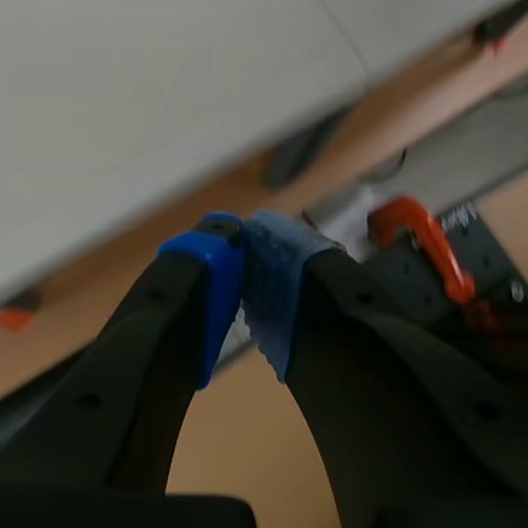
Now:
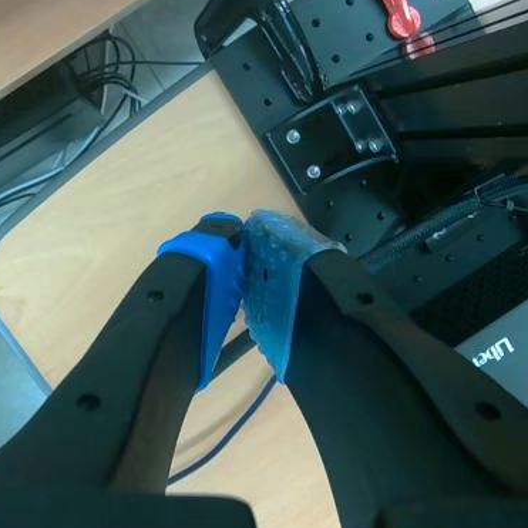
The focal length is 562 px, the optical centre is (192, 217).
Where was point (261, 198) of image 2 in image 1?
hidden
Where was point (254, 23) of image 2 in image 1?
hidden
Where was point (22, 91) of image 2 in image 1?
hidden
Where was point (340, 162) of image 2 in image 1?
hidden
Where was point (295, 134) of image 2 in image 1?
hidden
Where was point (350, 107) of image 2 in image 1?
hidden
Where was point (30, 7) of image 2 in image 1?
[123, 269]
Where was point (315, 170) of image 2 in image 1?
hidden
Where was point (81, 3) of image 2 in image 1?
hidden
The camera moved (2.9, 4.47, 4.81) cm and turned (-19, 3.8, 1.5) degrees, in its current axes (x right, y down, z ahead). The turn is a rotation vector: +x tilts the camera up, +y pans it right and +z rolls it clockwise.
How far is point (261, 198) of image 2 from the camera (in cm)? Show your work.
Same point in image 1: hidden, so can't triangulate
Depth: about 43.0 cm
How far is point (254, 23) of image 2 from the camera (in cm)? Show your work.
Same point in image 1: hidden, so can't triangulate
Depth: about 42.9 cm
